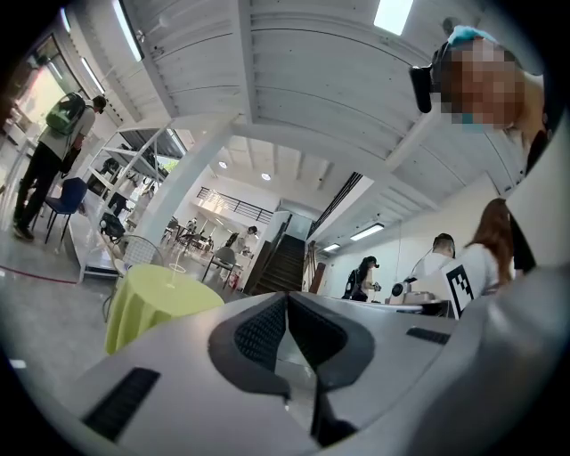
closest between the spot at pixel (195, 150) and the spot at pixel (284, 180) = The spot at pixel (195, 150)
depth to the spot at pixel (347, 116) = 1.2 m
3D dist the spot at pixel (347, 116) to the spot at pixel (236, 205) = 6.5 m
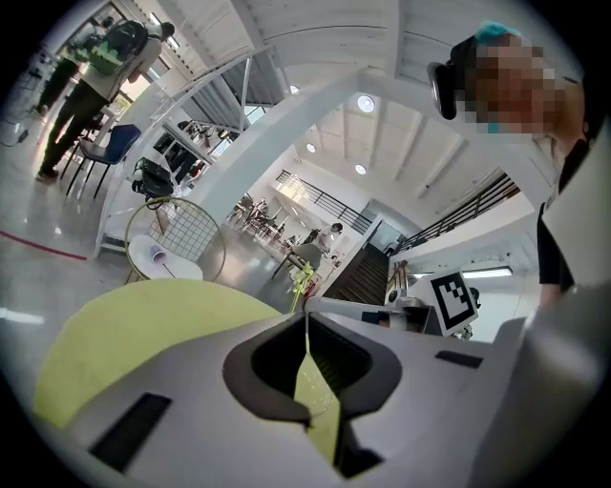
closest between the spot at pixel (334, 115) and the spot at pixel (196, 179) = The spot at pixel (196, 179)
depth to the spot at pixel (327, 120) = 5.1 m
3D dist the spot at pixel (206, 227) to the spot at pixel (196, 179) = 1.3 m
